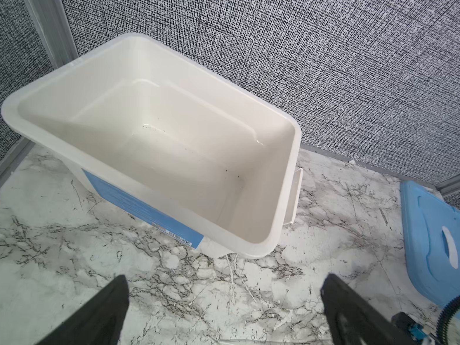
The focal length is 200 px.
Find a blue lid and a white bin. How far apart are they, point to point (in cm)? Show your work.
Blue lid: at (448, 268), depth ~ 47.9 cm
White bin: at (166, 139), depth ~ 44.9 cm
Gap in the image plane ~ 74.2 cm
Depth gap = 47.9 - 44.9 = 3.0 cm
Total distance = sqrt(gap in the image plane**2 + depth gap**2) = sqrt(74.2**2 + 3.0**2) = 74.3 cm
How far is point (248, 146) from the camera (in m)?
0.391
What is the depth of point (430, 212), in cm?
56.7
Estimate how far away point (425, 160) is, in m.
0.625
